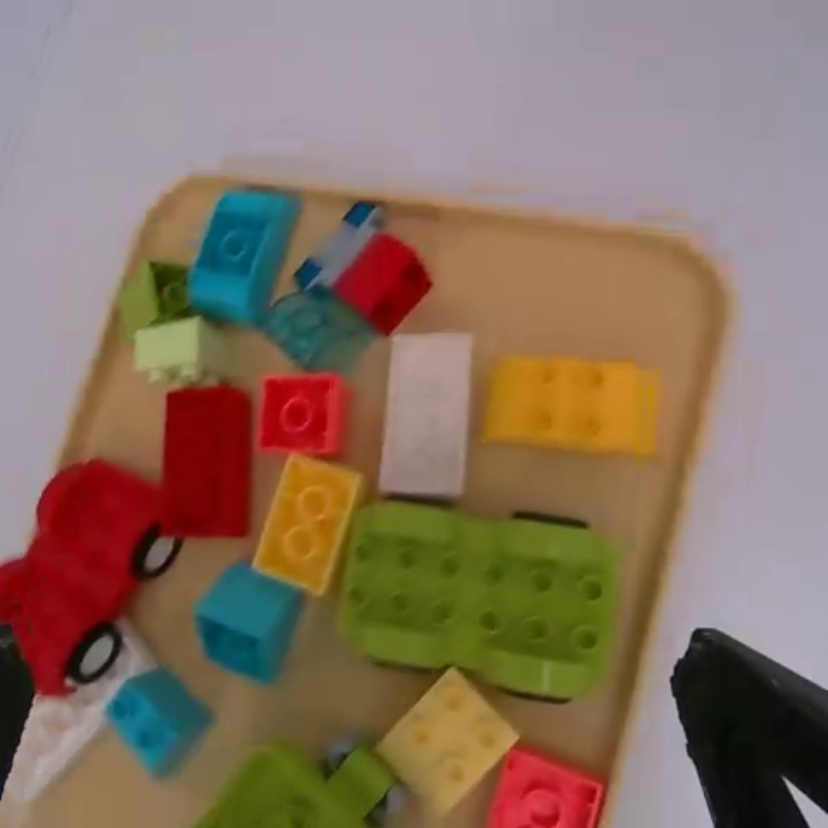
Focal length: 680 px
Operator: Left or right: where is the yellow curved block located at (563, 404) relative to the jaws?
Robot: right
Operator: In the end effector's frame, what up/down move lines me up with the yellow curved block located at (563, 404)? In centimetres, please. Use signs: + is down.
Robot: 2.9
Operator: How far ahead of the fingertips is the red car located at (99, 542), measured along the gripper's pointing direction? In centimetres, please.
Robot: 16.4
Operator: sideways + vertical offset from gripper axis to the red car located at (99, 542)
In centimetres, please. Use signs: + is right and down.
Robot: (-10.6, 10.0)
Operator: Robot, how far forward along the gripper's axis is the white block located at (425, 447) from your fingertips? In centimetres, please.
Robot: 16.1
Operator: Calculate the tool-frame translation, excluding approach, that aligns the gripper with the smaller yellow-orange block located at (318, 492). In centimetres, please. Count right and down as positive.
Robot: (-1.1, 6.8)
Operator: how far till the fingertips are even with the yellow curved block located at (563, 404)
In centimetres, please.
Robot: 15.0
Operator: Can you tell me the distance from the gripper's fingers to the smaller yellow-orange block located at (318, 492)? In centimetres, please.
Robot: 16.9
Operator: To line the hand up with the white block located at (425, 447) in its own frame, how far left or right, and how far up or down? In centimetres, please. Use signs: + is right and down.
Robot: (3.0, 5.2)
